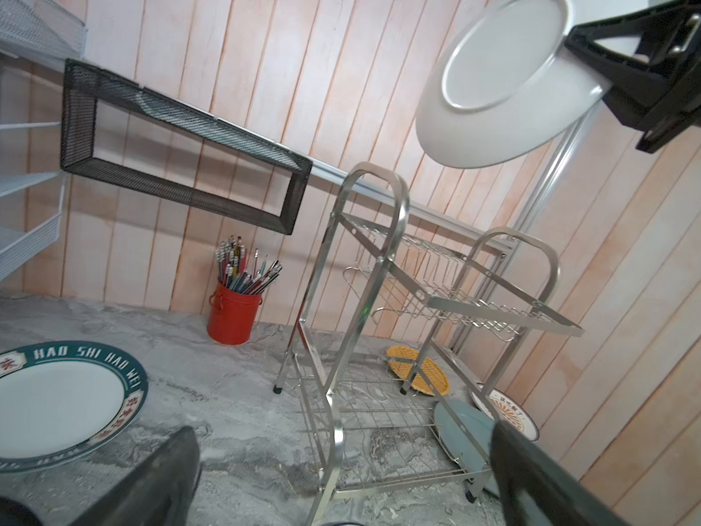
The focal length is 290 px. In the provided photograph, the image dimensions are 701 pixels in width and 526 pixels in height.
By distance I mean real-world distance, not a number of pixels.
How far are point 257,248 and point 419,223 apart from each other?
1.493 feet

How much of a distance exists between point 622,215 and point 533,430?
0.558 meters

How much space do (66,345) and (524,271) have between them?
111.0 centimetres

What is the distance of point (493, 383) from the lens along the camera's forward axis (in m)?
0.512

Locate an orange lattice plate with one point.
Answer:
(436, 377)

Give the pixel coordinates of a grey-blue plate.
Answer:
[452, 435]

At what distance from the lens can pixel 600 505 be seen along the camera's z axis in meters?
0.063

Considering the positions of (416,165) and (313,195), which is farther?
(416,165)

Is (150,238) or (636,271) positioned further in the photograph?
(636,271)

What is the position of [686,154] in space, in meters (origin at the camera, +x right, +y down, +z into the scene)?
(0.757, -0.229, 0.692)

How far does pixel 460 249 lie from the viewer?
941 mm

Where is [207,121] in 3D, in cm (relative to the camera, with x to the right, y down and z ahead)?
(-22.2, -20.4, 45.6)

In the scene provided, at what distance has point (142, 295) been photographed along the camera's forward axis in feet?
2.025

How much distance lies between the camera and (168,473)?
7.3 centimetres

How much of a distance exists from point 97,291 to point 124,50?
0.417 m

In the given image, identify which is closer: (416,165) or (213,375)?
(213,375)

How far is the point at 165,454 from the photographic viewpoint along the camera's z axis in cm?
7.6

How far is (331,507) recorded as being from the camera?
400 millimetres

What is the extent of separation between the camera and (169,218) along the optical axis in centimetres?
59.4
